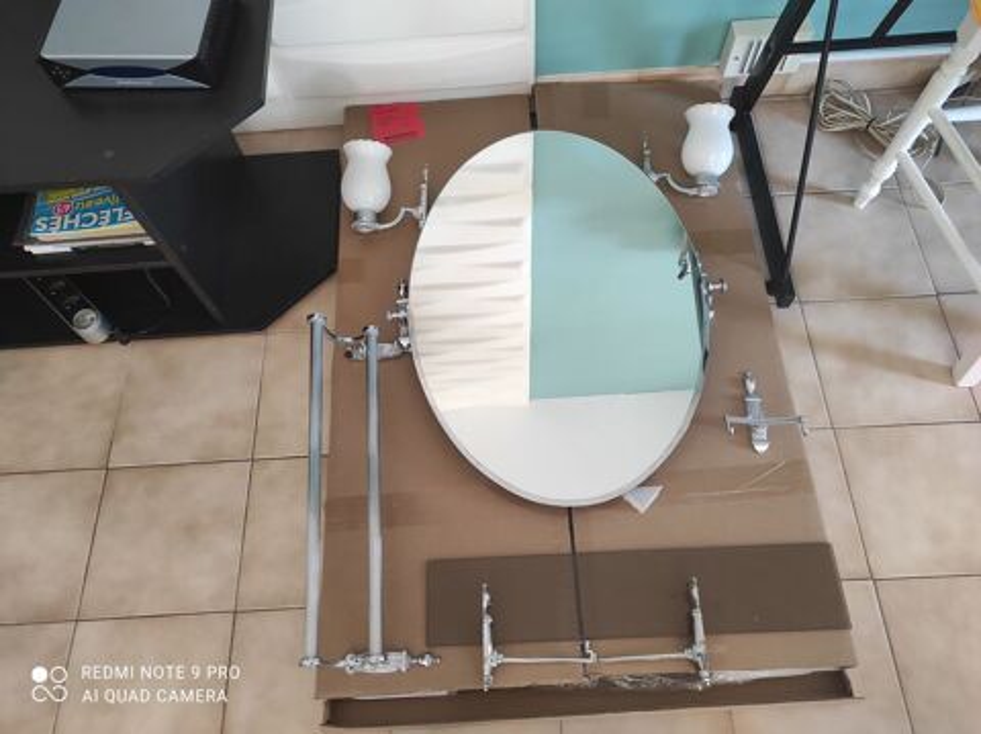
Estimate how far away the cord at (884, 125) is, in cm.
189.0
